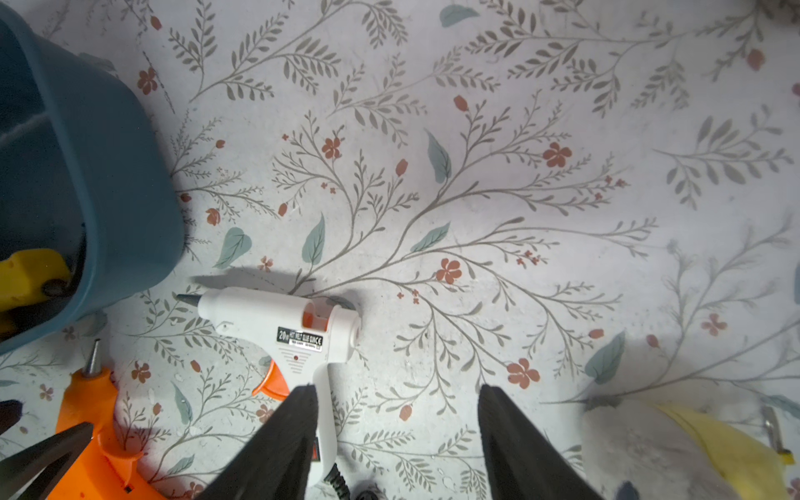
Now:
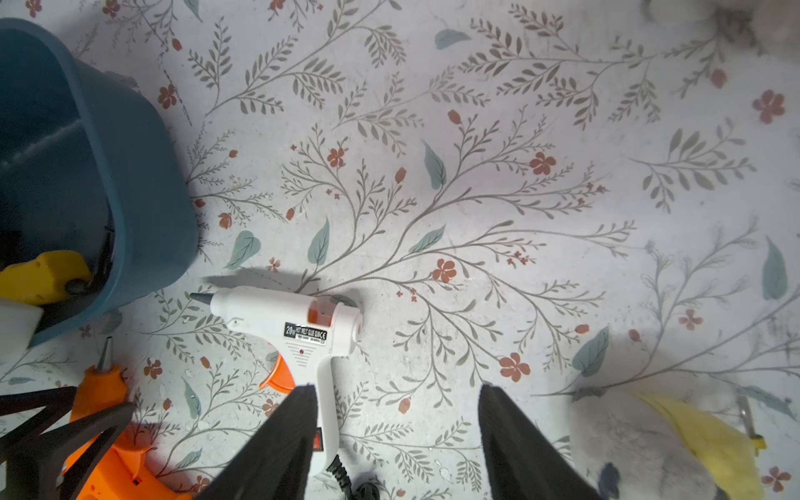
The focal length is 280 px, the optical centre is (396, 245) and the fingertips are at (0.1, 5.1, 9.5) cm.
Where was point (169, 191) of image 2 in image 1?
[151, 185]
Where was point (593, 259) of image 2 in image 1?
[610, 259]
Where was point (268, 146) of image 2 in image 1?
[258, 135]
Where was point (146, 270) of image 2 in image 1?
[127, 270]
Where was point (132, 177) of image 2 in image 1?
[106, 170]
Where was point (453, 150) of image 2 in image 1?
[459, 140]
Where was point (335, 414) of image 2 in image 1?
[332, 420]
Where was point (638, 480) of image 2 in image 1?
out of view
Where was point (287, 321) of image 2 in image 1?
[280, 325]
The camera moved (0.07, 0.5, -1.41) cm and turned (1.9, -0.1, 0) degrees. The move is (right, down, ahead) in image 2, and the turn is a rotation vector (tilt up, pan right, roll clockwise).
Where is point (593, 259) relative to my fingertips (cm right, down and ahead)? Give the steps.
Same point in image 1: (610, 259)
Lens distortion: small
Corrected for the turn = (610, 259) rotated by (-1.9, 0.1, 0) degrees = (611, 268)
Disparity in x = 611 - 593 = 18 px
Pixels from centre = 611 - 396 = 215 px
Depth = (focal length * move right - pixels from centre * move ahead) / disparity = (280 * 0.07 - 215 * (-1.41)) / 18 = (19.6 - (-303.15)) / 18 = 322.75 / 18 = 17.9 cm
Right of the camera = (x - centre x) * depth / focal length = (593 - 396) * 17.9 / 280 = 12.6 cm
Down from the camera = (y - centre y) * depth / focal length = (259 - 245) * 17.9 / 280 = 0.9 cm
From the fingertips = (right, down, depth) - fingertips = (12.6, 0.9, 17.9) - (0.1, 5.1, 9.5) = (12.5, -4.2, 8.4) cm
Is that point where the fingertips would close? no
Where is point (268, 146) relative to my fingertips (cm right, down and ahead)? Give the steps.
Same point in image 1: (258, 135)
Lens distortion: small
Corrected for the turn = (258, 135) rotated by (-1.9, 0.1, 0) degrees = (260, 146)
Disparity in x = 260 - 268 = -8 px, too small to triangulate
Depth by eye: about 20.7 cm
Right of the camera: about -9.5 cm
Down from the camera: about -6.8 cm
From the fingertips = (right, down, depth) - fingertips = (-9.5, -6.8, 20.7) - (0.1, 5.1, 9.5) = (-9.6, -11.9, 11.2) cm
Is that point where the fingertips would close? no
